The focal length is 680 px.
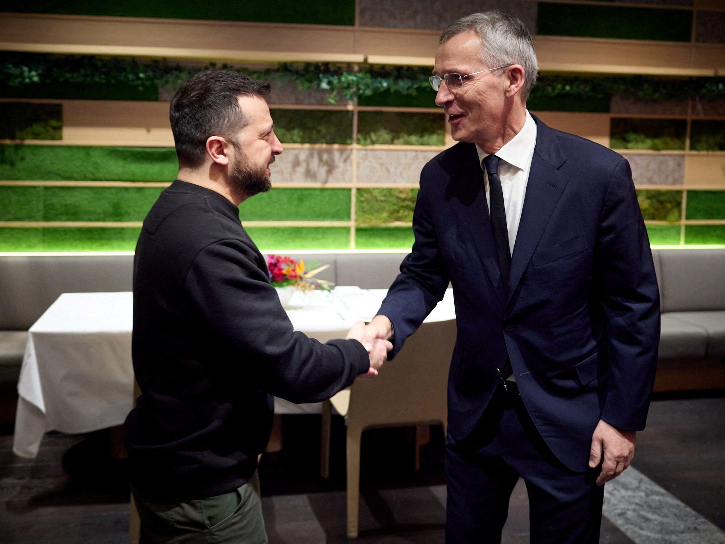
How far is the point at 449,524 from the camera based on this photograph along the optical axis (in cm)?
160

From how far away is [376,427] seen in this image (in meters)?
2.80

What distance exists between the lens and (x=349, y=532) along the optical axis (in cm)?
273

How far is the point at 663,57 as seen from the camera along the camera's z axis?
5.09 meters

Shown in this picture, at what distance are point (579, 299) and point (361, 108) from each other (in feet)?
11.5

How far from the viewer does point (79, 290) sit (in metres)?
4.25

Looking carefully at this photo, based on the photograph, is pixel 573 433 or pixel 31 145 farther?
pixel 31 145

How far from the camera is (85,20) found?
4387mm

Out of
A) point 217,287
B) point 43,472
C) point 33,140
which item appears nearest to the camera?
point 217,287

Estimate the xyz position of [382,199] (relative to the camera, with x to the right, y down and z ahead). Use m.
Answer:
(0.14, -0.52, 4.88)

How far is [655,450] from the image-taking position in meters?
3.65

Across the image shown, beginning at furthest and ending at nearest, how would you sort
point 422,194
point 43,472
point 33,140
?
point 33,140
point 43,472
point 422,194

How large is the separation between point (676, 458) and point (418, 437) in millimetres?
1392

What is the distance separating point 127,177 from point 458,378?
3.57 meters

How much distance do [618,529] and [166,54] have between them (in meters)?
3.62

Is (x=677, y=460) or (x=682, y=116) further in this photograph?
(x=682, y=116)

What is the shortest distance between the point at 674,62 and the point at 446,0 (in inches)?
71.4

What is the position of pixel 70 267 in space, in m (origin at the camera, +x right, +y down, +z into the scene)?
(-1.83, -0.03, 4.26)

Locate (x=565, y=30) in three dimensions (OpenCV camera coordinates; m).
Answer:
(1.48, -1.76, 4.96)

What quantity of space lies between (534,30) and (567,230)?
3.92 m

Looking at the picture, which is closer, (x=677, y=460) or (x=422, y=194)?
(x=422, y=194)

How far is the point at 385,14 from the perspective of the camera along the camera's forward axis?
15.5ft

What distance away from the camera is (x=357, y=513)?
2.72m
